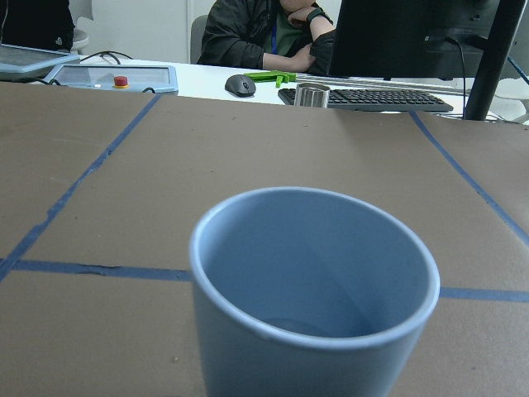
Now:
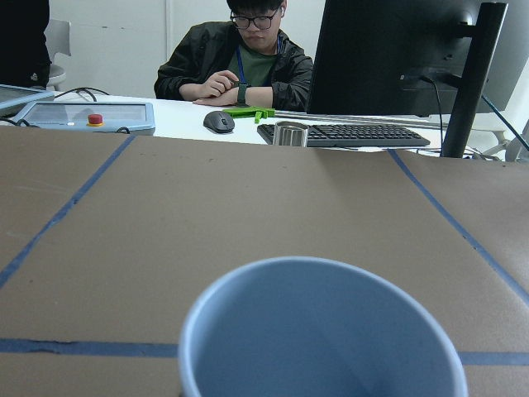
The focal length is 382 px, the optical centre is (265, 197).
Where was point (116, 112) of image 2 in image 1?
[139, 75]
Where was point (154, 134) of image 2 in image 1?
[179, 95]
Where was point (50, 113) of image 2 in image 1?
[77, 76]
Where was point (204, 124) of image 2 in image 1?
[225, 88]
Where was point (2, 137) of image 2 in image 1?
[37, 95]
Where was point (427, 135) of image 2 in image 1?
[451, 101]
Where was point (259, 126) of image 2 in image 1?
[280, 91]
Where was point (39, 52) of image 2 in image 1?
[64, 16]
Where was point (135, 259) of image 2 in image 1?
[167, 202]
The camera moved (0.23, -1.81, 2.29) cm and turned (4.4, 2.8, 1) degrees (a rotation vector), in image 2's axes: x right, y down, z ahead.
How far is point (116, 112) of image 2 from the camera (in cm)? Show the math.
In image 1: (139, 75)
Lens distortion: small
Corrected for the turn = (139, 75) rotated by (-4.4, -2.8, -1) degrees = (119, 107)
Shift in y = 107 − 112 = -5 px, too small to triangulate
Depth by eye ≈ 92.7 cm
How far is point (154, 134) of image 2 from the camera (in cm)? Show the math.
In image 1: (179, 95)
Lens distortion: small
Corrected for the turn = (179, 95) rotated by (-4.4, -2.8, -1) degrees = (159, 126)
Shift in y = 126 − 134 = -8 px, too small to triangulate
Depth by eye ≈ 91.1 cm
